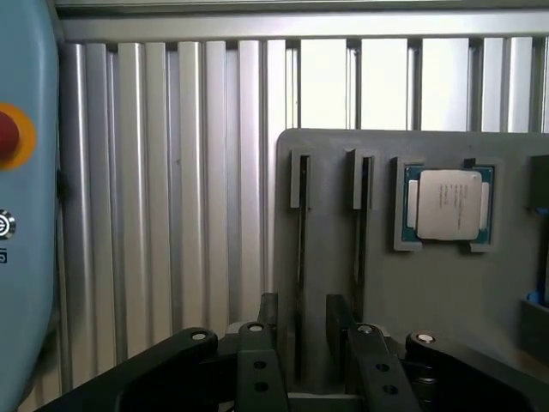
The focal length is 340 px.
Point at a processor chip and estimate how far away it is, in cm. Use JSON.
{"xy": [450, 193], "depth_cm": 20.1}
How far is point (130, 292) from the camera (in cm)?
23.0
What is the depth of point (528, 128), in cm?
22.0
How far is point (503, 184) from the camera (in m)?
0.214
